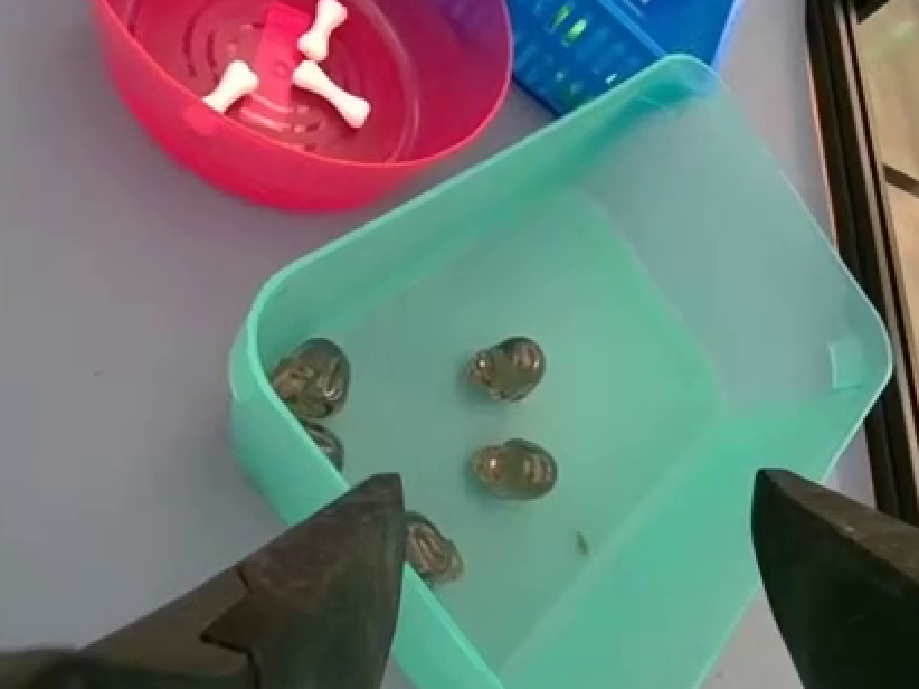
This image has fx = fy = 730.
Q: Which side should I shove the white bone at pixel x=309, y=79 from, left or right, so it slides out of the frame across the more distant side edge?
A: left
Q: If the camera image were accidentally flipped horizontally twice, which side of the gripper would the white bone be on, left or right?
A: left
